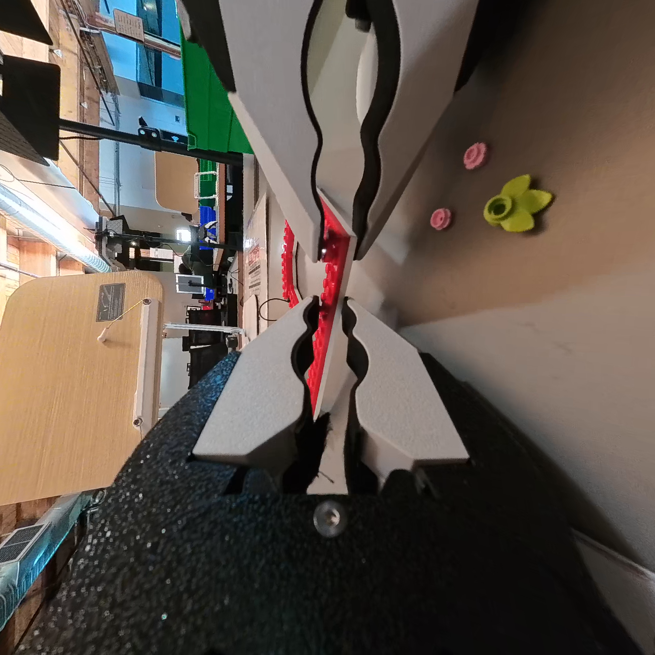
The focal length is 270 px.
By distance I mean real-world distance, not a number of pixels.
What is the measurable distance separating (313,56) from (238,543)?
0.324 meters

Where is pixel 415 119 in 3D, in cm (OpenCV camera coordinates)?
(2.7, -6.4, 8.4)

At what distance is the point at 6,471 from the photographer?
36.9 cm

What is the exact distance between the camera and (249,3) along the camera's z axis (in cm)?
6.4

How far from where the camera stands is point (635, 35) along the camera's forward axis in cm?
6.0

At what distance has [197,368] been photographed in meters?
2.724

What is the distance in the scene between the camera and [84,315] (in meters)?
0.454

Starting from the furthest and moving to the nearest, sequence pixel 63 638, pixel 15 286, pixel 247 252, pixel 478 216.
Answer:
pixel 15 286, pixel 247 252, pixel 478 216, pixel 63 638

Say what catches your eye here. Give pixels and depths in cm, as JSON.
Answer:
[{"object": "pale table", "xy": [531, 319], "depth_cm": 7.9}, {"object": "red studded lego plate", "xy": [324, 354], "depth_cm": 14.9}]

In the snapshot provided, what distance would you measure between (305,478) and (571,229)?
227 mm

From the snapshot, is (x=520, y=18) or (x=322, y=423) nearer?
(x=520, y=18)

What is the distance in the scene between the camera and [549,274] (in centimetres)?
7.4

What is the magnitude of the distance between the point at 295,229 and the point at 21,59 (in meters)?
0.745

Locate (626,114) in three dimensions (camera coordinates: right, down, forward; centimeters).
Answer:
(6.6, -4.7, 6.1)

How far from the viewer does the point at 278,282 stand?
0.336 metres

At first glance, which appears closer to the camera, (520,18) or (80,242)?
(520,18)

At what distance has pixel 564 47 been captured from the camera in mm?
71

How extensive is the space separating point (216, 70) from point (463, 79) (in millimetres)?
69
